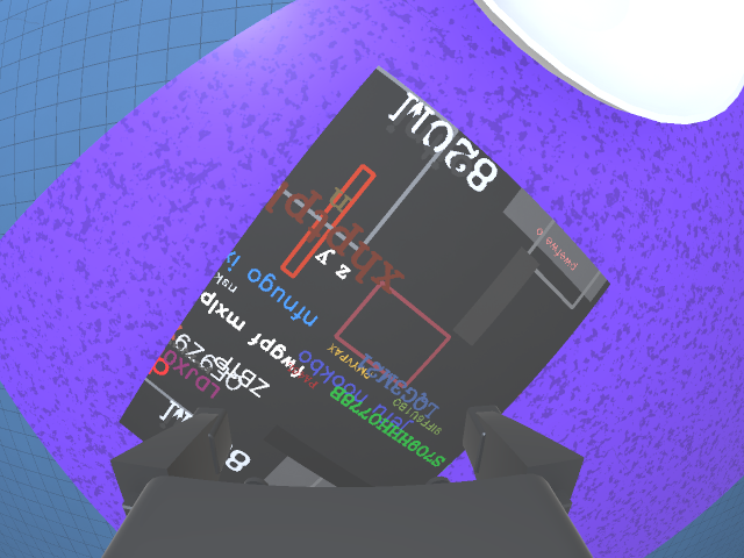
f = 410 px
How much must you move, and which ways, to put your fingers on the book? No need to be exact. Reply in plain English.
The end effector reaches the book with its fingertips after moving 1 centimetre to the right, 3 centimetres up and 4 centimetres forward.
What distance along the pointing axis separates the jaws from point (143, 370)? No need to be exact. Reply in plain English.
Along the gripper's pointing direction, point (143, 370) lies ahead of the fingertips by 6 centimetres.
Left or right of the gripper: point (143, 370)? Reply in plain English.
To grasp point (143, 370), the jaws have to slide left.
